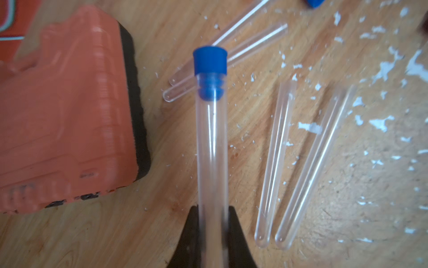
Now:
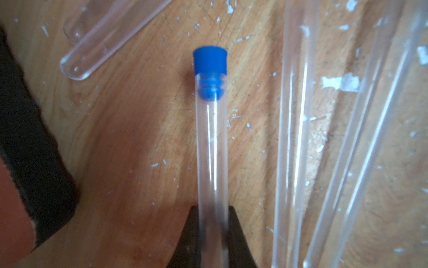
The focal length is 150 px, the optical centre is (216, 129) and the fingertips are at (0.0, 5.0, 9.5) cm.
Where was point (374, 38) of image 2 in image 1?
[328, 105]
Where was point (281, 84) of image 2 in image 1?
[273, 122]
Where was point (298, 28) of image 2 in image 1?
[287, 94]
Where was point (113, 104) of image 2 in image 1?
[182, 116]
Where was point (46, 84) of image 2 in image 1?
[150, 100]
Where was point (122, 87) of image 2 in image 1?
[188, 108]
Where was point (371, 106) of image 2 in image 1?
[325, 143]
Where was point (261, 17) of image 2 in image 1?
[268, 86]
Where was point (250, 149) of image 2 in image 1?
[252, 155]
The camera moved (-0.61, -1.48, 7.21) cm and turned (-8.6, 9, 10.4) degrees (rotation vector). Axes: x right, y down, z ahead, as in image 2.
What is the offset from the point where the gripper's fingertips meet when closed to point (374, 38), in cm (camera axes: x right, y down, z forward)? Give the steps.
Match in image 1: (328, 105)
Lens distortion: small
Without the rotation = (328, 105) rotated by (8.6, -9, -10.4) degrees = (291, 68)
Disparity in x = 291 - 374 = -83 px
Pixels from centre = 291 - 216 = 75 px
Depth = (focal length · move right - pixels from centre · move ahead) / disparity = (150 · (-0.61) - 75 · 7.21) / (-83) = (-91.5 - 540.75) / (-83) = -632.25 / (-83) = 7.6 cm
Right of the camera ≈ 8.1 cm
Down from the camera ≈ -4.3 cm
From the fingertips = (right, down, depth) - fingertips = (8.1, -4.3, 7.6) - (0.0, 5.0, 9.5) = (8.1, -9.3, -1.9) cm
Would closing now pinch that exact spot? no
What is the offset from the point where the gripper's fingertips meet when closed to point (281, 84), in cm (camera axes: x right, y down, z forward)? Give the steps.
Match in image 1: (273, 122)
Lens distortion: small
Without the rotation = (273, 122) rotated by (8.6, -9, -10.4) degrees = (244, 92)
Disparity in x = 244 - 281 = -37 px
Pixels from centre = 244 - 216 = 28 px
Depth = (focal length · move right - pixels from centre · move ahead) / disparity = (150 · (-0.61) - 28 · 7.21) / (-37) = (-91.5 - 201.88) / (-37) = -293.38 / (-37) = 7.9 cm
Right of the camera ≈ 3.4 cm
Down from the camera ≈ -2.2 cm
From the fingertips = (right, down, depth) - fingertips = (3.4, -2.2, 7.9) - (0.0, 5.0, 9.5) = (3.4, -7.2, -1.6) cm
Would closing now pinch that exact spot? no
